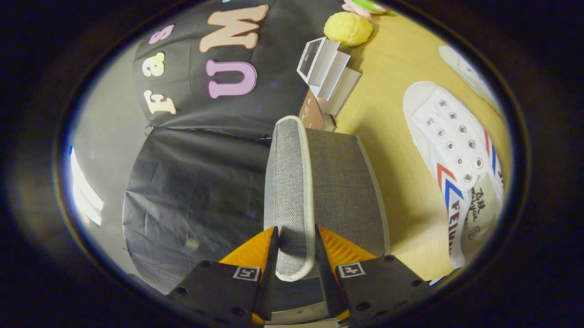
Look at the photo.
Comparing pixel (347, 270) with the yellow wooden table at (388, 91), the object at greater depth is the yellow wooden table at (388, 91).
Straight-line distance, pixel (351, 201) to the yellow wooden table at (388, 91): 25.2 centimeters.
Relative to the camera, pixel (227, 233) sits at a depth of 73.7 centimeters.
